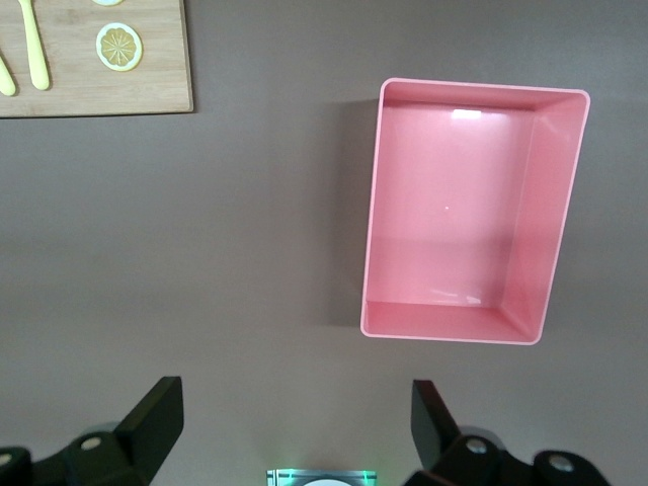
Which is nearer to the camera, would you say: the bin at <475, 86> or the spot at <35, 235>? bin at <475, 86>
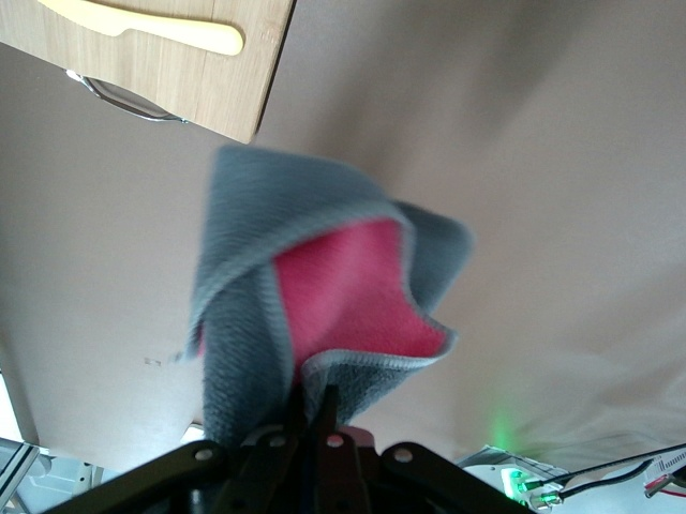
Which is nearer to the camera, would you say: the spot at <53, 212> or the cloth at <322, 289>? cloth at <322, 289>
